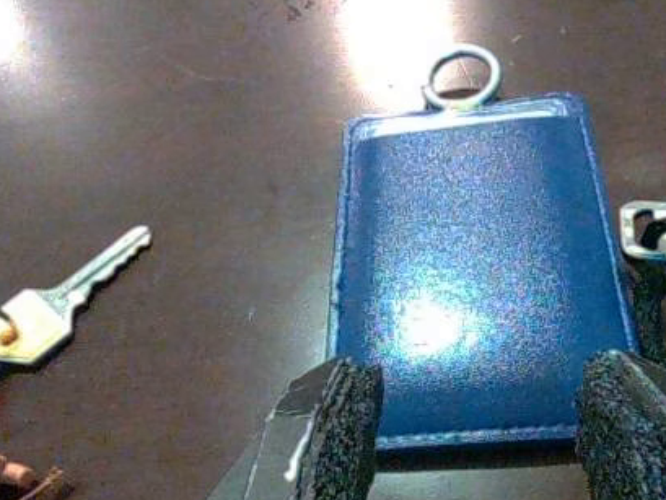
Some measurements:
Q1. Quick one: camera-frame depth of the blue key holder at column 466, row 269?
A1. Roughly 0.155 metres.

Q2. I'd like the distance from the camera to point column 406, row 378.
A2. Roughly 0.143 metres.

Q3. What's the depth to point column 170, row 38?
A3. Roughly 0.250 metres.

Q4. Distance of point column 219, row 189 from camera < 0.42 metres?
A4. Yes.

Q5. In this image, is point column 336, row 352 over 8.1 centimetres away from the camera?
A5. Yes.

